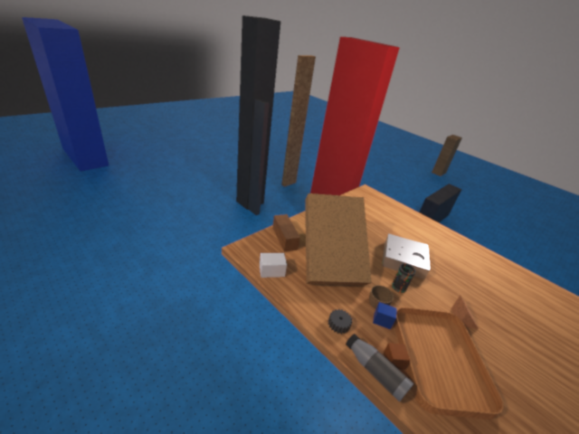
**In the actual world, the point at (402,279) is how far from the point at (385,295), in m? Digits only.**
0.06

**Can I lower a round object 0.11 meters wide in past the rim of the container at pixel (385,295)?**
nope

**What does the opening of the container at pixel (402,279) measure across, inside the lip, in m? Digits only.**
0.03

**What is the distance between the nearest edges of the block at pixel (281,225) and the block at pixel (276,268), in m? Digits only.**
0.05

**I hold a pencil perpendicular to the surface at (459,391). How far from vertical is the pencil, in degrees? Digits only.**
0

